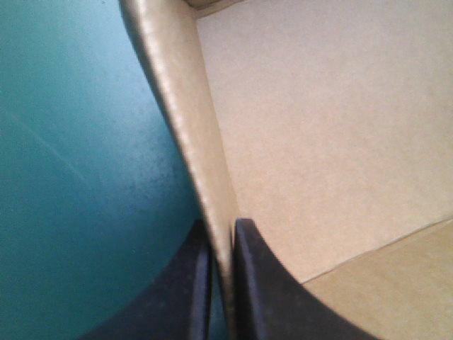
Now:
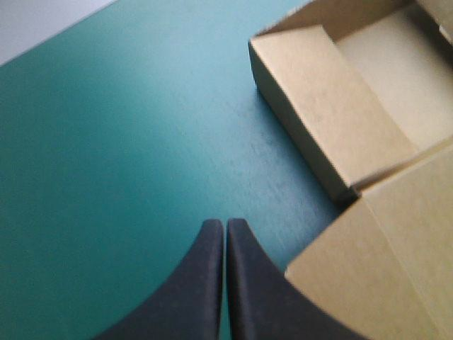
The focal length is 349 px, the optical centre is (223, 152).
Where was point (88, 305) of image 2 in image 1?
out of view
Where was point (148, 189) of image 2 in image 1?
out of view
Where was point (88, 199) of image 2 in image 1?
out of view
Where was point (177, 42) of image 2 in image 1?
out of view
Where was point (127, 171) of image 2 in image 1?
out of view
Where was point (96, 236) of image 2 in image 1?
out of view
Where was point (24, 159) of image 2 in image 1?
out of view
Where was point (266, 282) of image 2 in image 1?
on the gripper
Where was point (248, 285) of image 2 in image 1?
on the gripper
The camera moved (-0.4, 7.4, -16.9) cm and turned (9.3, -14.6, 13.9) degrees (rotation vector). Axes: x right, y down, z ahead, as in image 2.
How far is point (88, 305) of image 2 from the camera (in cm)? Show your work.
Same point in image 1: out of view, so can't triangulate
Depth by eye: about 36.9 cm
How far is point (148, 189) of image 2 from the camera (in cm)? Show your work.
Same point in image 1: out of view, so can't triangulate
Depth by eye: about 40.2 cm
